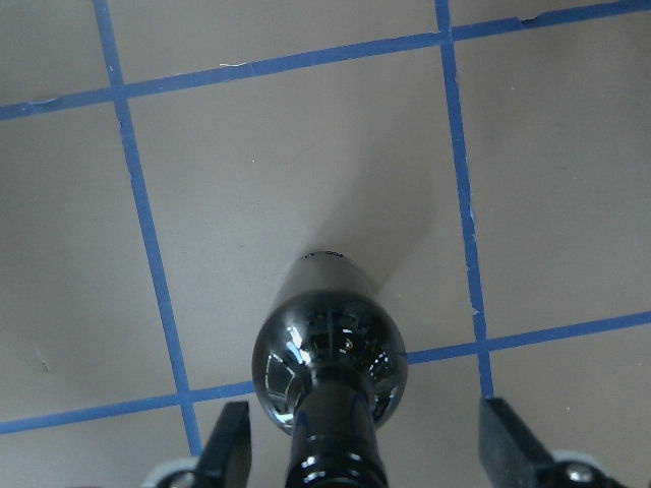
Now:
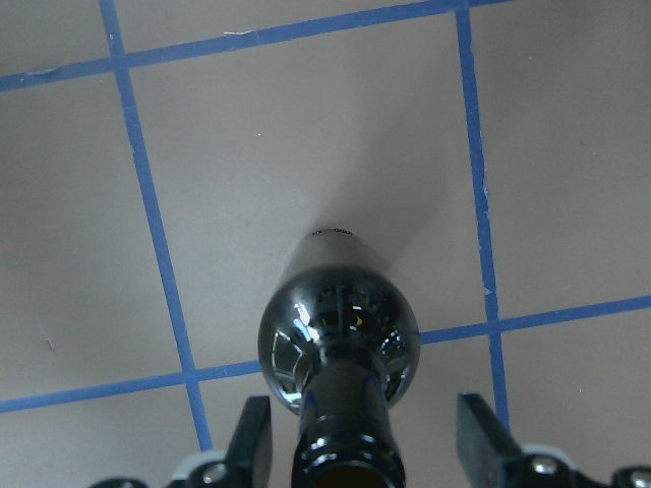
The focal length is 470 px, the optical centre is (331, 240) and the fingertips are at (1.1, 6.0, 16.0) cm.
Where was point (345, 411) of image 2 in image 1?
[334, 431]
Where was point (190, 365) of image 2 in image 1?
[185, 386]
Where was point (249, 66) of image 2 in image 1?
[244, 96]
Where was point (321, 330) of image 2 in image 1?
[313, 353]
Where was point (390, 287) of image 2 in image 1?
[379, 310]
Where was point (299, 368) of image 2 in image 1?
[291, 389]
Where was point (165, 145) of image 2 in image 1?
[162, 172]
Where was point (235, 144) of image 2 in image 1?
[230, 171]
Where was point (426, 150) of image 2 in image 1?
[414, 176]
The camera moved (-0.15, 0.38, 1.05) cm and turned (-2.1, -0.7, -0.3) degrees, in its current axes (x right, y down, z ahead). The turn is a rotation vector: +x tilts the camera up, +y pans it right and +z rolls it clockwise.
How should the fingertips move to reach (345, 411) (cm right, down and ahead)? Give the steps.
Same point in image 1: (334, 431)
Lens distortion: small
Corrected for the turn = (334, 431) rotated by (2.1, 0.7, 0.3) degrees = (339, 411)
Shift in x = 339 - 345 = -6 px, too small to triangulate
Depth: about 14.2 cm
Right of the camera = (x - centre x) * depth / focal length = (345 - 331) * 14.2 / 470 = 0.4 cm
Down from the camera = (y - centre y) * depth / focal length = (411 - 240) * 14.2 / 470 = 5.2 cm
Offset = (right, down, depth) - fingertips = (0.4, 5.2, 14.2) - (1.1, 6.0, 16.0) = (-0.7, -0.8, -1.8) cm
If I closed now, would that point be between the fingertips? maybe
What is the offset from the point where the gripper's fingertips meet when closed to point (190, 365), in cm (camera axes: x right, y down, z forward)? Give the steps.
Same point in image 1: (185, 386)
Lens distortion: small
Corrected for the turn = (185, 386) rotated by (2.1, 0.7, 0.3) degrees = (192, 366)
Shift in x = 192 - 190 = 2 px, too small to triangulate
Depth: about 36.8 cm
Right of the camera = (x - centre x) * depth / focal length = (190 - 331) * 36.8 / 470 = -11.0 cm
Down from the camera = (y - centre y) * depth / focal length = (365 - 240) * 36.8 / 470 = 9.8 cm
Offset = (right, down, depth) - fingertips = (-11.0, 9.8, 36.8) - (1.1, 6.0, 16.0) = (-12.1, 3.8, 20.8) cm
If I closed now, would that point be between the fingertips? no
